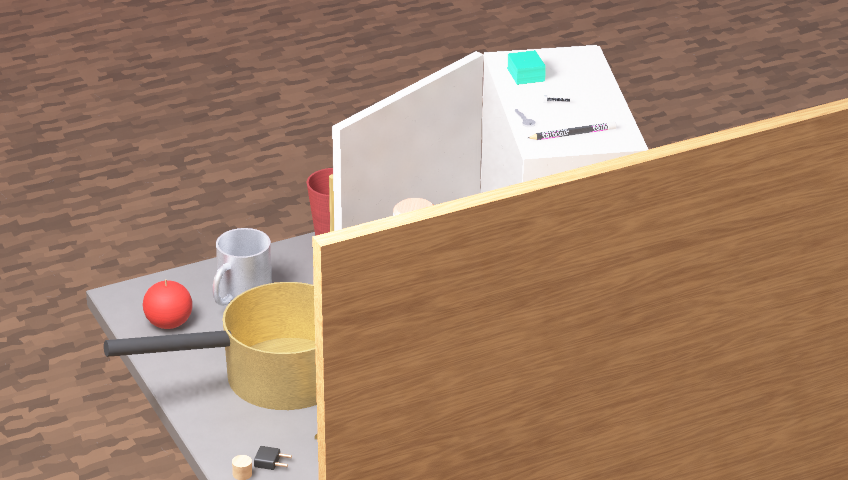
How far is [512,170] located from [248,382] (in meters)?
0.56

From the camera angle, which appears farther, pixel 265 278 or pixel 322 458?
pixel 265 278

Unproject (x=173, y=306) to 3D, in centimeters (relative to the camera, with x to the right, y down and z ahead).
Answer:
(-35.0, 9.3, 303.0)

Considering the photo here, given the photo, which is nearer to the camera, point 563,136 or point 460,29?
point 563,136

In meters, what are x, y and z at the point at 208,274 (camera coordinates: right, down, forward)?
(-0.316, 0.051, 3.185)

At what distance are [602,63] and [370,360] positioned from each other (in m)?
0.95

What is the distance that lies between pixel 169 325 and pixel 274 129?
6.462 feet

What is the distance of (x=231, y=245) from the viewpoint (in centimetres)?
312.3

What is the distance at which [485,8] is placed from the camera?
5495 millimetres

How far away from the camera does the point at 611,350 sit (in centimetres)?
241.9

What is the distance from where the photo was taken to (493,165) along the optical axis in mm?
3209

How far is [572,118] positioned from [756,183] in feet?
1.95

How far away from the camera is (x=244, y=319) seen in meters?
3.00

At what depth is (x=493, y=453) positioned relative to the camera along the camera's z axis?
2415 millimetres

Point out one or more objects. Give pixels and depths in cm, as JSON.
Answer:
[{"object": "plug", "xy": [269, 458], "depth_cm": 280.3}, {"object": "block", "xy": [526, 67], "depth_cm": 301.9}]

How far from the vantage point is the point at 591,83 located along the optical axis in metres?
3.04

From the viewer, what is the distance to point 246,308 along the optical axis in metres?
2.99
